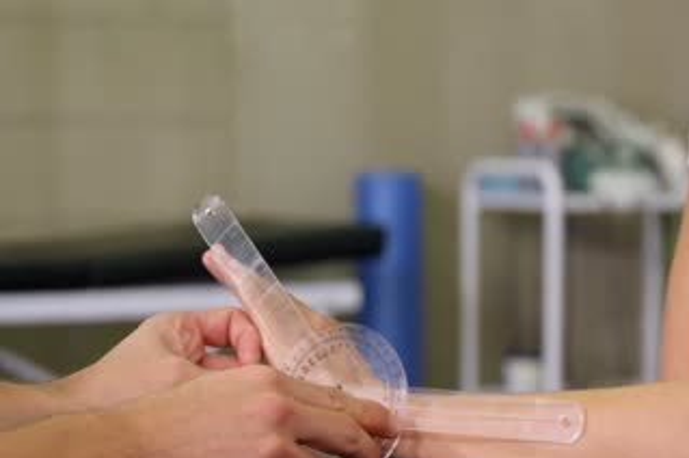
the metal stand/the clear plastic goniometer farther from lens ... the metal stand
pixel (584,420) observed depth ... 4.8 feet
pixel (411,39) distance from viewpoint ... 13.7 feet
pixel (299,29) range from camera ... 13.4 feet
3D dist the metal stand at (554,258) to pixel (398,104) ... 1.9 feet
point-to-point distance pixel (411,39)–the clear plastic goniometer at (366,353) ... 8.7 feet
